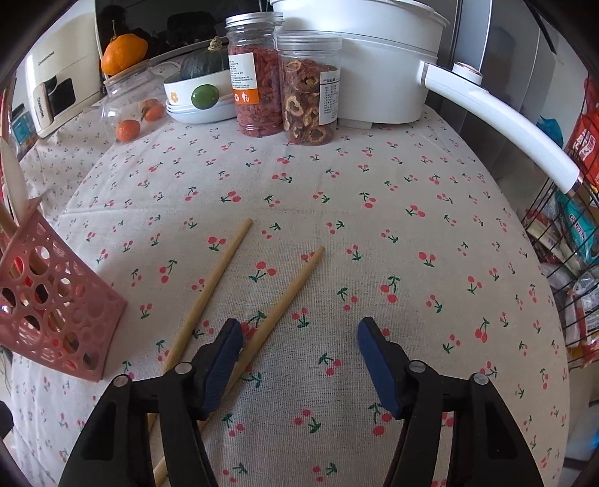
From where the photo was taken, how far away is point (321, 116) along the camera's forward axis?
188 mm

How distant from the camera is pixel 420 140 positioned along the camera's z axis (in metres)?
0.235

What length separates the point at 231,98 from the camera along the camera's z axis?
21.5cm

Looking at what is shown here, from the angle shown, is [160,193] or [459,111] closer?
[160,193]

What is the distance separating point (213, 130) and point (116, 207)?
150 mm

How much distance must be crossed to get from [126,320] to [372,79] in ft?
1.002

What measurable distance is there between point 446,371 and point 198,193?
0.744 ft

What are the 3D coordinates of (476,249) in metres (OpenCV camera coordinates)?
(0.144, -0.012, 0.150)

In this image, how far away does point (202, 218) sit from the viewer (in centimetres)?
16.4

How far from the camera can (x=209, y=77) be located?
185 mm

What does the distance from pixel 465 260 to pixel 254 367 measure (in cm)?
16.4

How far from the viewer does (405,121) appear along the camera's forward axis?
230 millimetres

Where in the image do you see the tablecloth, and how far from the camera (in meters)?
[374, 225], 0.161 meters

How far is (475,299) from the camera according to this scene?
128 millimetres

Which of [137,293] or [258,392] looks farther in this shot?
[137,293]

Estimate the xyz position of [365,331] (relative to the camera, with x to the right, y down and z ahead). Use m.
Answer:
(0.031, 0.032, 0.103)

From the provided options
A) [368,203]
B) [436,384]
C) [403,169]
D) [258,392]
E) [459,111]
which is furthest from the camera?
[459,111]

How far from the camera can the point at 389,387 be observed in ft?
0.235
